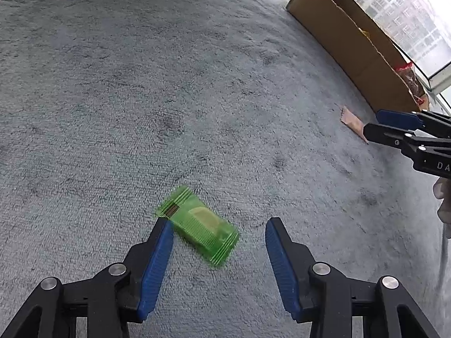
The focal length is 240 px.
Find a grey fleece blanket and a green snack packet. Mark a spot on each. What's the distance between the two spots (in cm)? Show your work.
Grey fleece blanket: pixel (59, 112), depth ~ 12.2 cm
Green snack packet: pixel (212, 233), depth ~ 13.0 cm
Offset across the image ~ 11.8 cm
Depth offset = 13.0 - 12.2 = 0.8 cm
Distance = sqrt(offset across the image**2 + depth offset**2) = sqrt(11.8**2 + 0.8**2) = 11.8 cm
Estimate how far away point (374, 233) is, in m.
0.19
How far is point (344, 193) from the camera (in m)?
0.19
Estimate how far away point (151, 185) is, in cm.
13.0
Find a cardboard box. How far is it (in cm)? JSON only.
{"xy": [329, 13], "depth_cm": 25.2}
